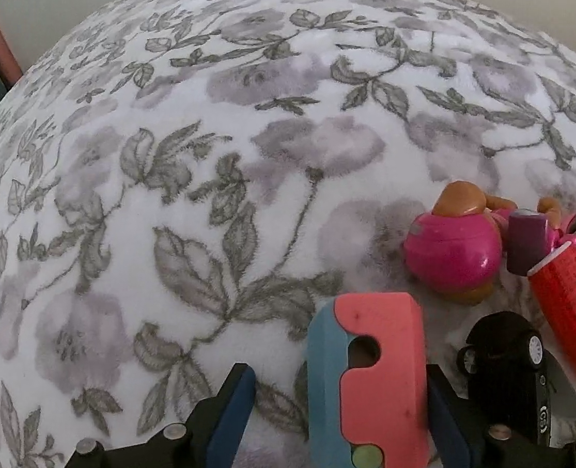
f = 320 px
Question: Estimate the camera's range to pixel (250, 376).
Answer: 0.108 metres

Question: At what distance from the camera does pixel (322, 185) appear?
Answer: 0.151 metres

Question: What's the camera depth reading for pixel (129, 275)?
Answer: 0.144 metres

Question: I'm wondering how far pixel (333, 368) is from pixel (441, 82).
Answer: 0.192 metres

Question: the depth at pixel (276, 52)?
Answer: 0.215 metres

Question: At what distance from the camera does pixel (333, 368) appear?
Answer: 0.096 metres

